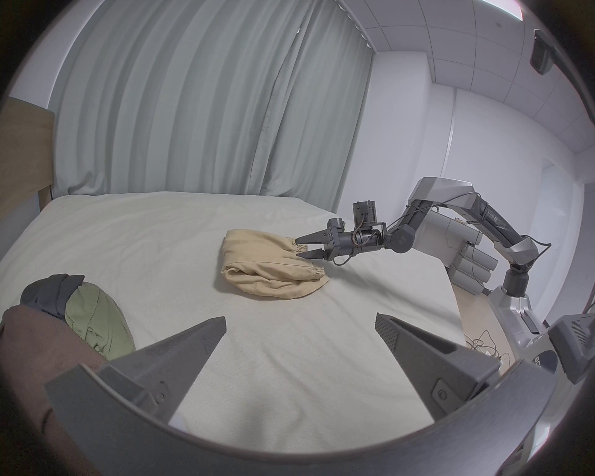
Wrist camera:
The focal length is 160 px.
Estimate how far from the lens point 213,293 is. Answer: Around 0.264 metres.
Is point 232,174 at a shallower depth than point 293,175? Answer: Yes.
What distance separates point 232,174 from point 389,273? Answer: Around 1.209 metres.
Which object, point 389,273 or point 250,354, has more distance to the camera? Answer: Point 389,273.
